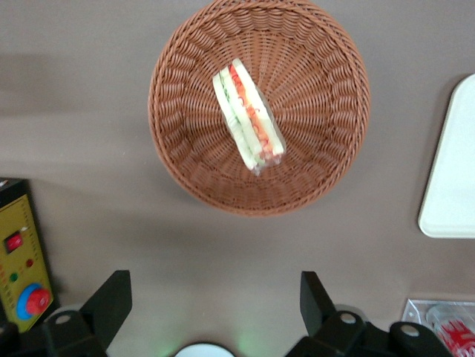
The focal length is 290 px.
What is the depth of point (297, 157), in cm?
44.8
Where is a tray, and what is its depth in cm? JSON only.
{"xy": [453, 170], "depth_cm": 45.8}
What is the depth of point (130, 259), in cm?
54.3
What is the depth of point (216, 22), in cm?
35.2
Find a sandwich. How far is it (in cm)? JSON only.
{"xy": [249, 118], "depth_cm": 34.3}
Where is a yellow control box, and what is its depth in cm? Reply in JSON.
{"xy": [21, 274], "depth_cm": 47.6}
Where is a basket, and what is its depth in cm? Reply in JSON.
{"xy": [185, 164], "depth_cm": 43.0}
